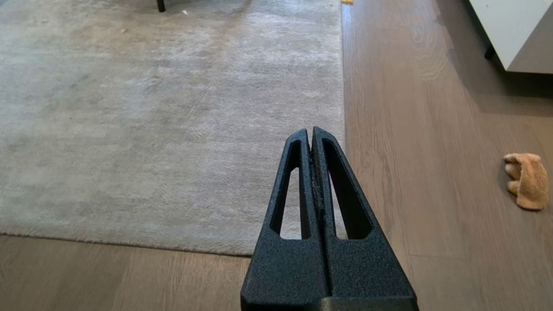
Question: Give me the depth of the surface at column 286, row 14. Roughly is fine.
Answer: The camera is 1351 mm from the surface at column 286, row 14.

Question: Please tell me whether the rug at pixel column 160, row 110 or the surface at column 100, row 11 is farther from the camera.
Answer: The surface at column 100, row 11 is more distant.

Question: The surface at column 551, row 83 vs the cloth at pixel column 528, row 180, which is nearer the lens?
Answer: The cloth at pixel column 528, row 180 is nearer.

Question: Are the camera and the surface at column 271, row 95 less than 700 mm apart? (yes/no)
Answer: No.

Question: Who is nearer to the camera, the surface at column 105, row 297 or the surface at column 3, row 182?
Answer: The surface at column 105, row 297, it seems.

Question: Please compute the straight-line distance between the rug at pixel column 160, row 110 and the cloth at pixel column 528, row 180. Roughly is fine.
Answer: Roughly 1018 mm.

